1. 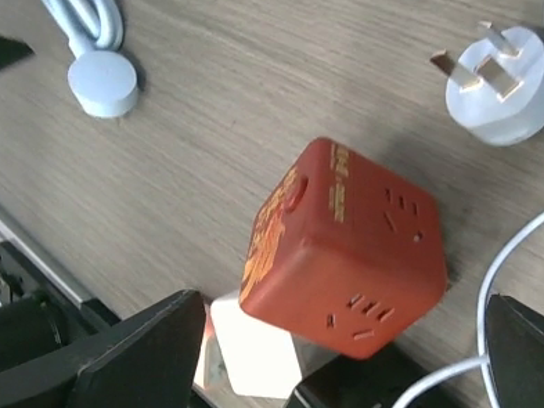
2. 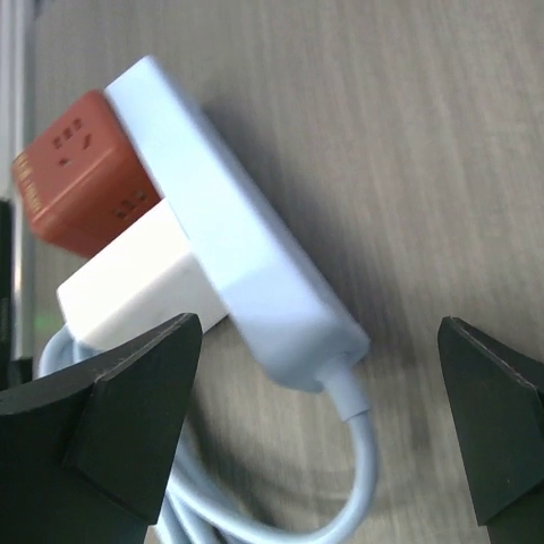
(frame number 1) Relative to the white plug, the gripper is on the left.
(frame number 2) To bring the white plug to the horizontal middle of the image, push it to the right.
